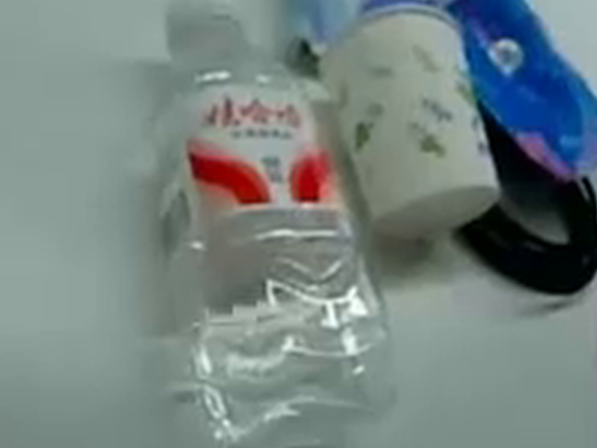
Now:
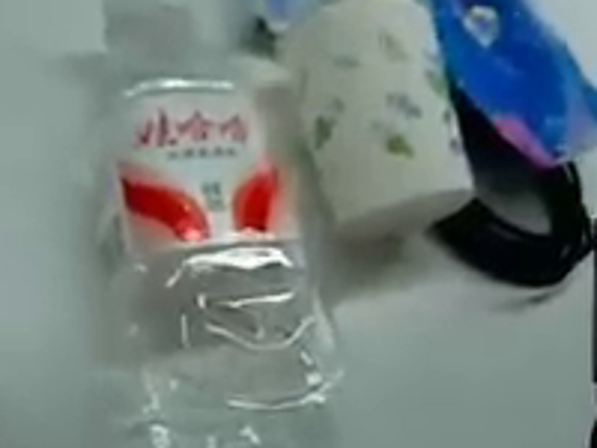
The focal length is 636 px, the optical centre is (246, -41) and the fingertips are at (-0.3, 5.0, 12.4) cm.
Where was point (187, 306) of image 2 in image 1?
[249, 264]
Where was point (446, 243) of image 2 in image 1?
[471, 249]
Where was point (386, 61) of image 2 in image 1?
[420, 70]
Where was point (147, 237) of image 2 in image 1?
[213, 203]
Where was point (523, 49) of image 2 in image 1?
[544, 78]
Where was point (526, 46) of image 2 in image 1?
[546, 75]
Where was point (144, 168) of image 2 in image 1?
[211, 145]
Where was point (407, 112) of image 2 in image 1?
[439, 115]
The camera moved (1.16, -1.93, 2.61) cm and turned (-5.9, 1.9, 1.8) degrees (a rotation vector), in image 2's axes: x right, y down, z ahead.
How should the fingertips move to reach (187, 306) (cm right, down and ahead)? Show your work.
Match in image 1: (249, 264)
Lens distortion: too large to triangulate
Depth ≈ 13.8 cm
Right of the camera ≈ -1.4 cm
Down from the camera ≈ 8.5 cm
From the fingertips = (right, down, depth) - fingertips = (-1.4, 8.5, 13.8) - (-0.3, 5.0, 12.4) = (-1.1, 3.5, 1.4) cm
Between the fingers? no
